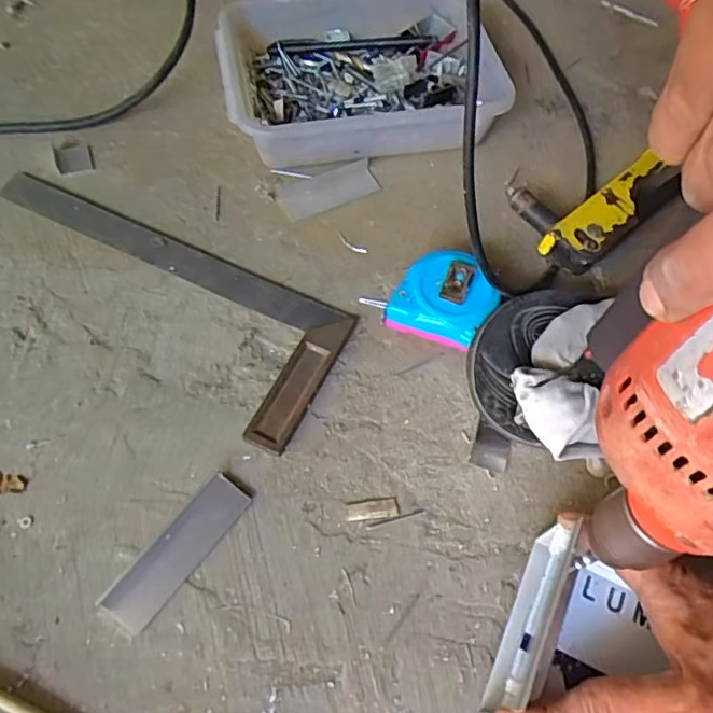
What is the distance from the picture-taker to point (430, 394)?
16.48 inches

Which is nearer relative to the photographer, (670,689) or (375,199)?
(670,689)

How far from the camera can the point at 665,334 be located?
0.620ft

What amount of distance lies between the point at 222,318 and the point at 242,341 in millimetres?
24

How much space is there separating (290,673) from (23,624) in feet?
0.493

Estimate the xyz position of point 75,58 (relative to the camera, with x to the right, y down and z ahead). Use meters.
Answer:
(-0.255, -0.270, 0.563)

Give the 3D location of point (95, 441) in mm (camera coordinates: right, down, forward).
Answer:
(-164, 53, 390)

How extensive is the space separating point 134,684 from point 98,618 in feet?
0.134

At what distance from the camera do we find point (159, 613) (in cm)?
34.6

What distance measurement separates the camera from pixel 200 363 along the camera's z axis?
42.3cm

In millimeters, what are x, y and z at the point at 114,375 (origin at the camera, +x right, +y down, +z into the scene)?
(-161, 13, 413)

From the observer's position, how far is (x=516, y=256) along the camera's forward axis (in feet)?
1.579

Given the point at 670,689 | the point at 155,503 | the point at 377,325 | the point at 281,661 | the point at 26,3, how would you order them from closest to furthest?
1. the point at 670,689
2. the point at 281,661
3. the point at 155,503
4. the point at 377,325
5. the point at 26,3

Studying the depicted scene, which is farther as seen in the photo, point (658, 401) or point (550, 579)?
point (550, 579)

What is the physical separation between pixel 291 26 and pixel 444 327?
1.068 ft

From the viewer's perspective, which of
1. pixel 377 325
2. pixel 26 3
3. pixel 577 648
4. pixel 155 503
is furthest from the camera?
pixel 26 3

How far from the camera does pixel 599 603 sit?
31.7 centimetres

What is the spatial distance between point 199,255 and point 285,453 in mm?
169

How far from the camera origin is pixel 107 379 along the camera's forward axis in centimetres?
41.2

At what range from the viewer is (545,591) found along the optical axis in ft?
1.041

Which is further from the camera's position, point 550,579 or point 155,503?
point 155,503

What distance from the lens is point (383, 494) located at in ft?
1.266

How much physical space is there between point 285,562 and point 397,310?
0.176m
